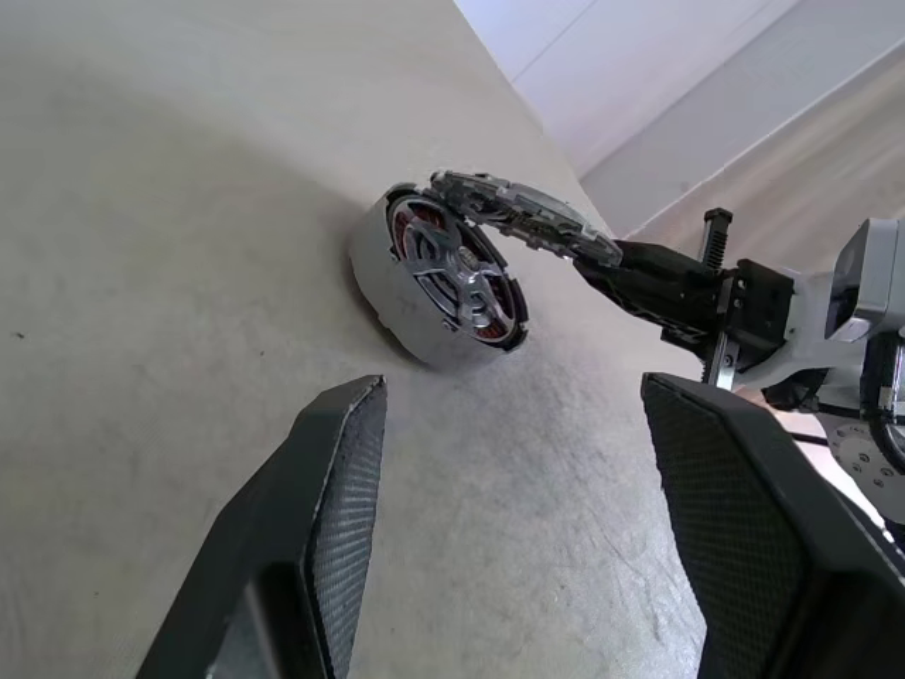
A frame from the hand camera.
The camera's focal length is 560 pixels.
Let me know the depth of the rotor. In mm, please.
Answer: About 244 millimeters
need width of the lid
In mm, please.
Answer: About 25 millimeters
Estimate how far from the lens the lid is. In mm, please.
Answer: About 255 millimeters
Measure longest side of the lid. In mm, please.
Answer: About 98 millimeters
